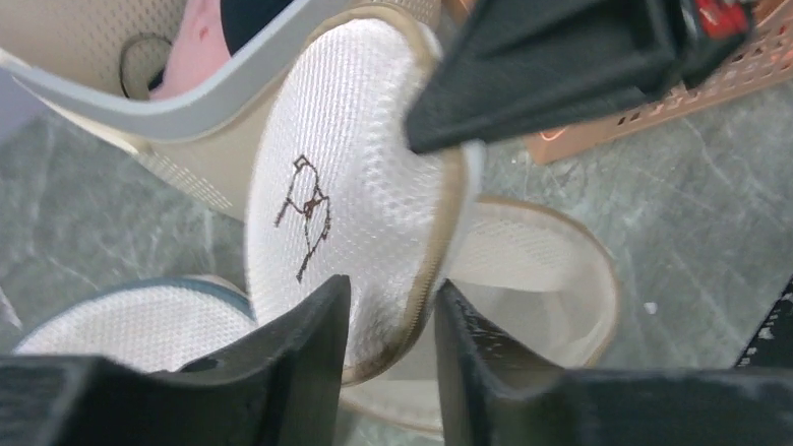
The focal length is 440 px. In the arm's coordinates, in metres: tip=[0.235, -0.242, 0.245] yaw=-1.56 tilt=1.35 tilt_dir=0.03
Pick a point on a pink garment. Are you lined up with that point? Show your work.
Pink garment: at (199, 55)
Going straight down, the gripper lands at: (391, 284)
Offset right in the picture ≈ -0.209 m
Offset up in the picture ≈ 0.285 m
Picture right, in the arm's axes = (cos(yaw), sin(yaw)) = (cos(-1.56), sin(-1.56)) = (0.011, -1.000)
Picture up, in the arm's axes = (-sin(yaw), cos(yaw)) = (1.000, 0.011)
Move = offset right · picture right + offset up · picture up = -0.209 · (0.011, -1.000) + 0.285 · (1.000, 0.011) = (0.283, 0.212) m
Target = tip + move = (0.235, -0.242) + (0.283, 0.212) = (0.518, -0.030) m
Distance to move = √(0.283² + 0.212²) = 0.354 m
Lined up (within 0.02 m)? 0.354 ≥ 0.02, so no
